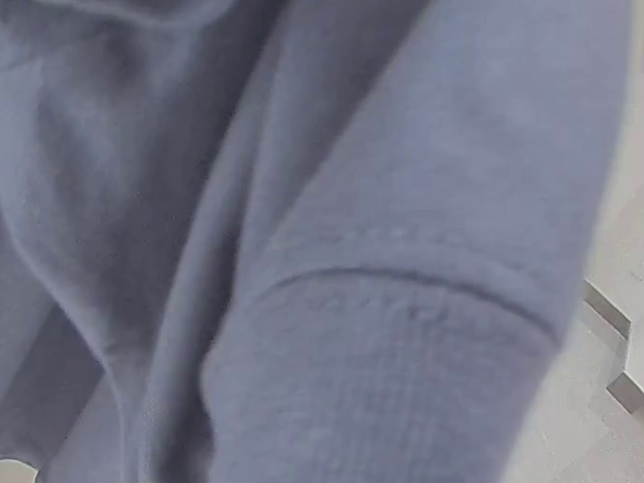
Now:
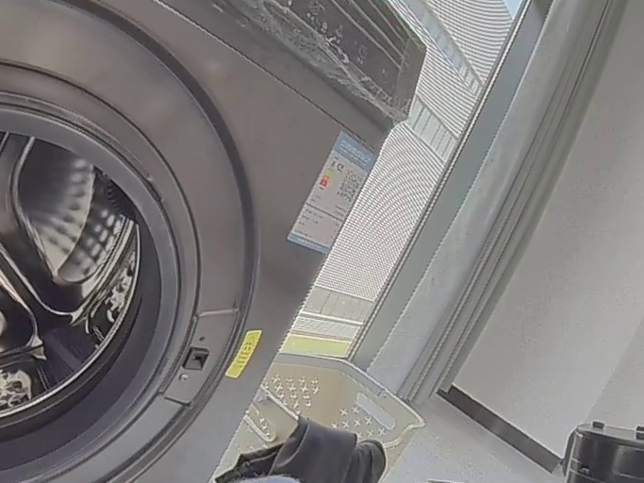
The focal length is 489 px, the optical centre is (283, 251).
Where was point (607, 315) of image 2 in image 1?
[632, 140]
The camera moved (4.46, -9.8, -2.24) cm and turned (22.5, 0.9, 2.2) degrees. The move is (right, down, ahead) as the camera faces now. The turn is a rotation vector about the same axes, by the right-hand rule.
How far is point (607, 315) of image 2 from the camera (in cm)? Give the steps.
Same point in image 1: (632, 140)
Lens distortion: too large to triangulate
Depth ≈ 210.0 cm
